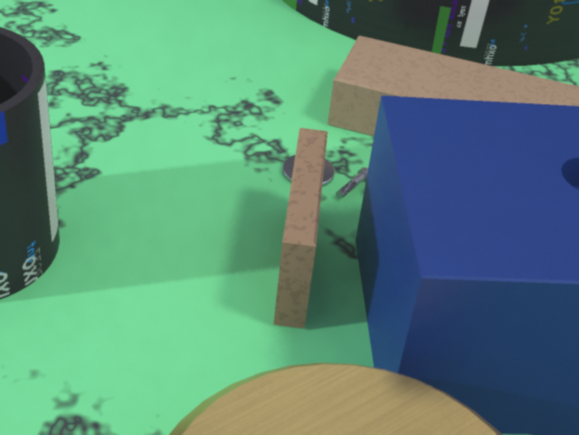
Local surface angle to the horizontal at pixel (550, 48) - 88 degrees
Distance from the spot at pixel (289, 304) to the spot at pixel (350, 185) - 6.9cm
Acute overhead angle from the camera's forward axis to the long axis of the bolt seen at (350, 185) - 32 degrees
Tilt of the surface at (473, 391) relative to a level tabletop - 90 degrees
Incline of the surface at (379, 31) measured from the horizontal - 88 degrees
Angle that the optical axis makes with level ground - 39 degrees
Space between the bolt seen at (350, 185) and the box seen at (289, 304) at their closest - 1.0cm
